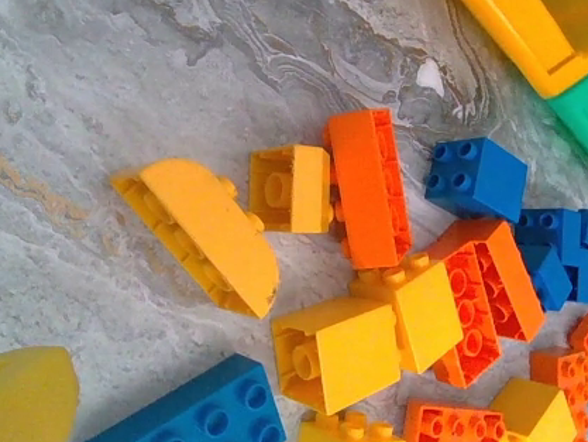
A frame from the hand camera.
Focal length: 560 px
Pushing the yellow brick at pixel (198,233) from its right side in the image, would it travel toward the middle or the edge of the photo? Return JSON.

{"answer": "the edge"}

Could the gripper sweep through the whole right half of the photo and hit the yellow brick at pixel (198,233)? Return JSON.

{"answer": "no"}

